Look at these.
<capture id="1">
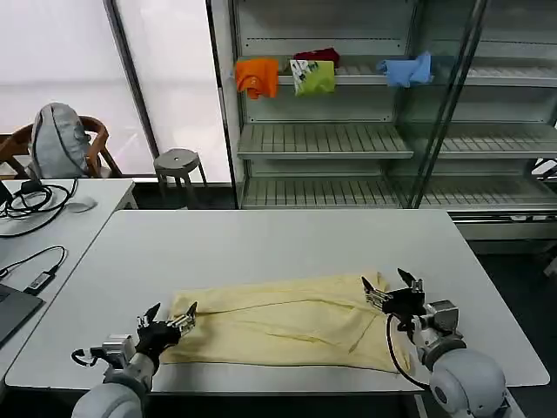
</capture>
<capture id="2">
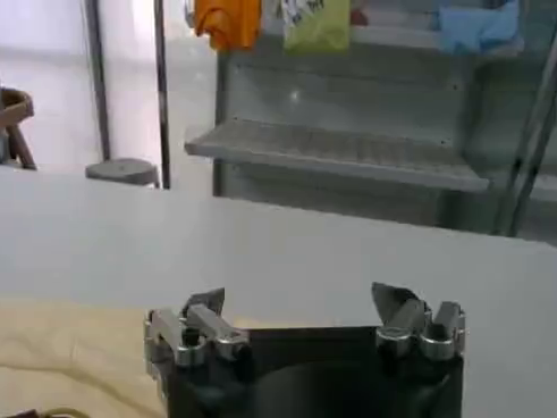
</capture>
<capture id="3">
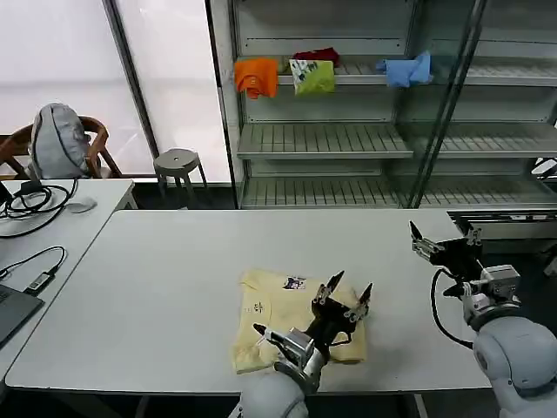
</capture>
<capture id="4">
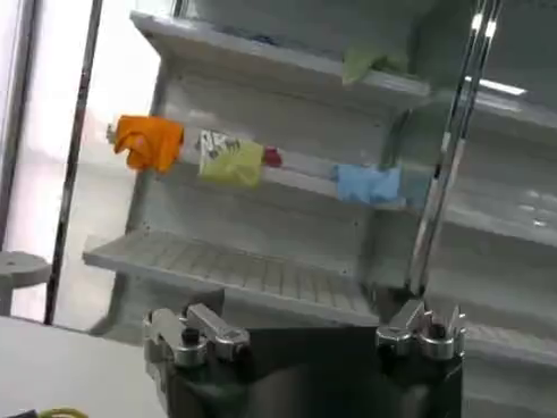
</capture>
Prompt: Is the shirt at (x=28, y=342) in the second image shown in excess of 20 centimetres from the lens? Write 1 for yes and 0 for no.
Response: 1

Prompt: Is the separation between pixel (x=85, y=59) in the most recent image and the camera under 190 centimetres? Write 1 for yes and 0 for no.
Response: 1

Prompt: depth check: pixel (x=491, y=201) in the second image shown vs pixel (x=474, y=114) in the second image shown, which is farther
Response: pixel (x=474, y=114) in the second image shown

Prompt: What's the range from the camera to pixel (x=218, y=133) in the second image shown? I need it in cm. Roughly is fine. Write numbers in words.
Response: one hundred thirty centimetres

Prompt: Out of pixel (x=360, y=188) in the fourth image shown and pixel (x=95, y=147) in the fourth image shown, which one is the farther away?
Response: pixel (x=95, y=147) in the fourth image shown

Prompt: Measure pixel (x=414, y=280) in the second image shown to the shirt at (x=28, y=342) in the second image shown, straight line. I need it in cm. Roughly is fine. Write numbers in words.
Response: thirty-eight centimetres

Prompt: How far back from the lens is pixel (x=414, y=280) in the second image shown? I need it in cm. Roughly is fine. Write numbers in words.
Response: forty-three centimetres

